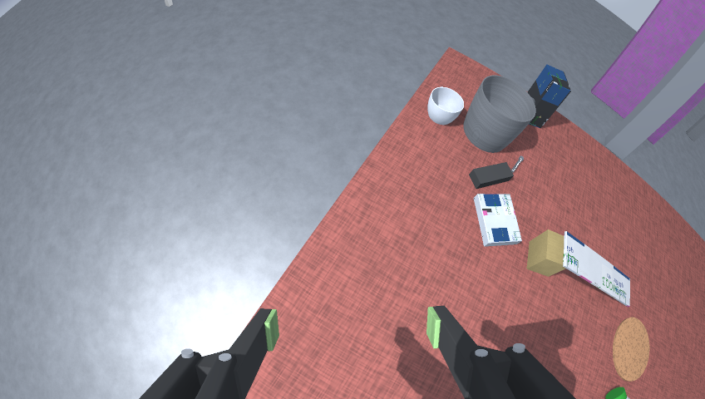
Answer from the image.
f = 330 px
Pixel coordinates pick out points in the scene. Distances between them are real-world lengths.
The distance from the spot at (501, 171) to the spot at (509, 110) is 11.1 cm.
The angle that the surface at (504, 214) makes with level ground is 0°.
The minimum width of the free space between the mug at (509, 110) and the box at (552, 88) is 2.0 cm.
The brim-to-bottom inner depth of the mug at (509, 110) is 8.0 cm.
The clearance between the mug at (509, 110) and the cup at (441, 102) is 0.9 cm.
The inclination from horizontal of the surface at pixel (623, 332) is 1°.
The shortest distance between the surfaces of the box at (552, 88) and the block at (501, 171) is 12.4 cm.
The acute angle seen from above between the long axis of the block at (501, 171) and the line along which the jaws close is 16°.
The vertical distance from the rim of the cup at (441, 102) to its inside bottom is 3.2 cm.
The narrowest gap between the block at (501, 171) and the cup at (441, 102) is 8.3 cm.
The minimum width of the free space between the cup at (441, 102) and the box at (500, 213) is 11.9 cm.
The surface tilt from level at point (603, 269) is 14°.
